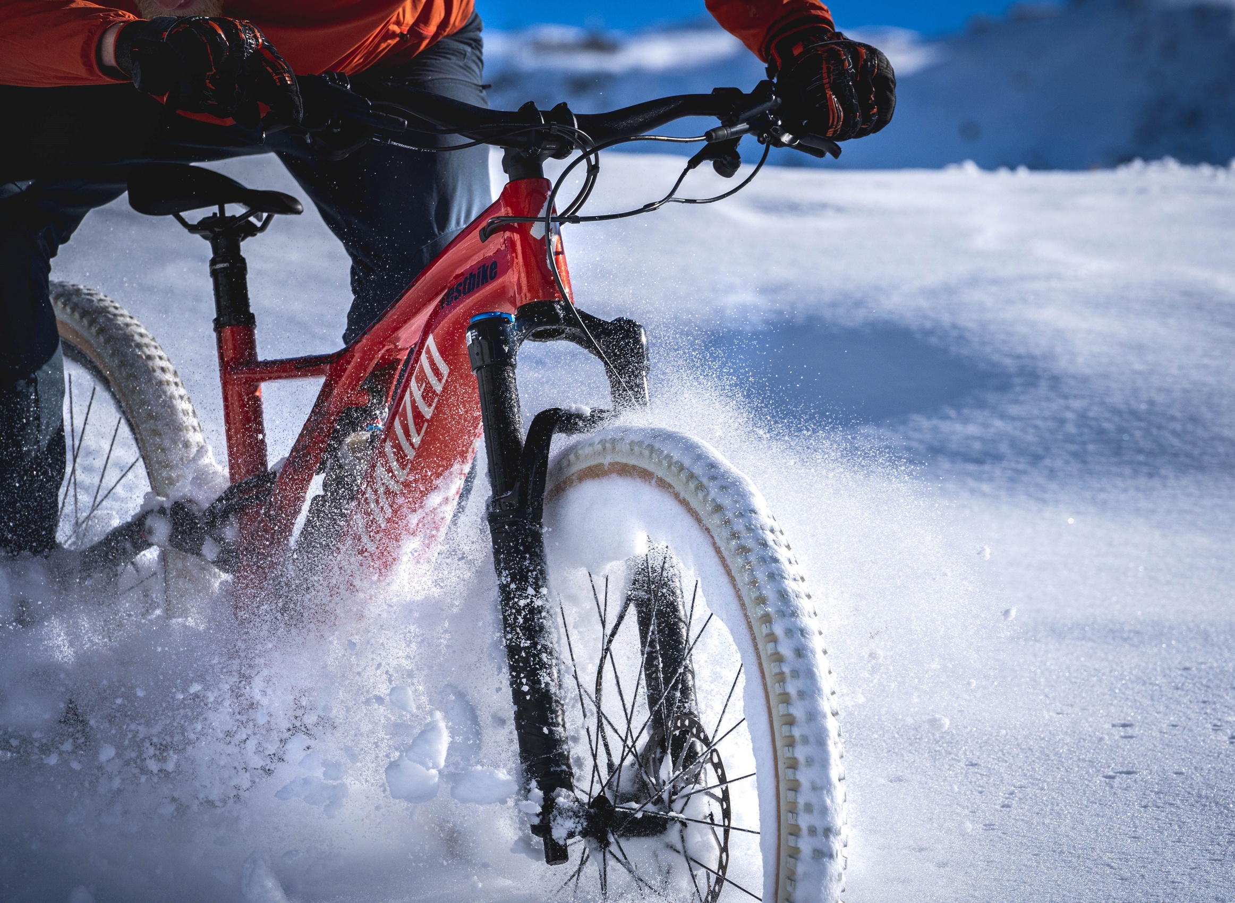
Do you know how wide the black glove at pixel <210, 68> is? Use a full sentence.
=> The breadth of the black glove at pixel <210, 68> is about 0.1 meters.
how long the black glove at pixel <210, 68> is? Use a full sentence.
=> End to end, the black glove at pixel <210, 68> spans about 0.2 meters.
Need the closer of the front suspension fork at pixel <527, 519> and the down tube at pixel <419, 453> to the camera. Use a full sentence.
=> Of the front suspension fork at pixel <527, 519> and the down tube at pixel <419, 453>, the one in front from the camera's view is the front suspension fork.
